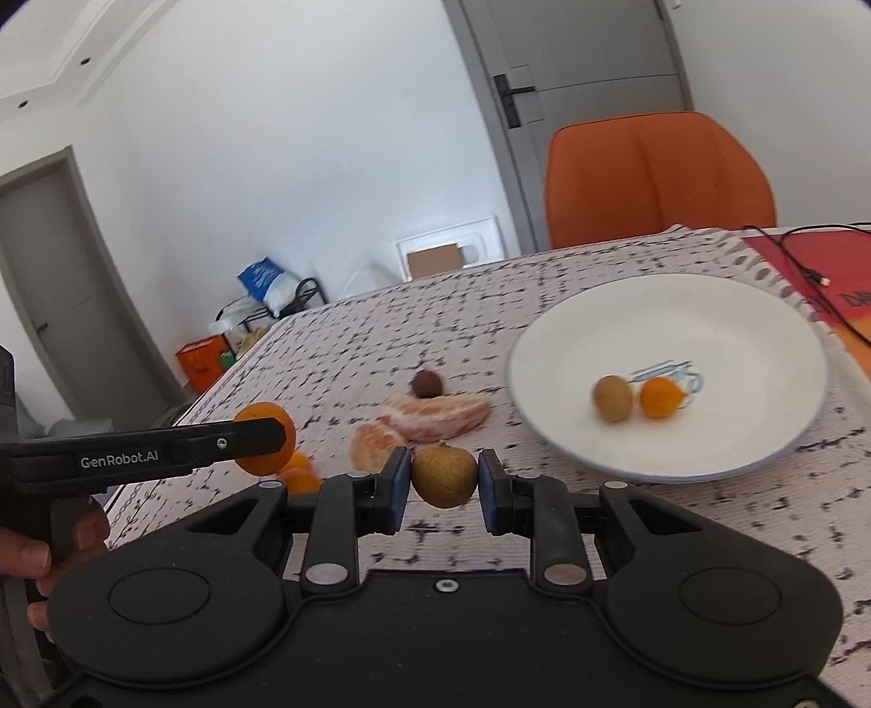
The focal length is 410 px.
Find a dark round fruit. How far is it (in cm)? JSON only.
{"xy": [428, 383], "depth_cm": 30.9}
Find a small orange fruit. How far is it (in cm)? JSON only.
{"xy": [660, 396], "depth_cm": 21.0}
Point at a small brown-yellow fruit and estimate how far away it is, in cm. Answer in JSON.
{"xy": [444, 474], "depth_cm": 12.0}
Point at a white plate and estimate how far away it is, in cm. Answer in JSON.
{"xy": [708, 305], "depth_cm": 26.1}
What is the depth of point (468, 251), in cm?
176.0
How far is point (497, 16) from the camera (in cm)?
118.1
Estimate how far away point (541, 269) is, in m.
0.470
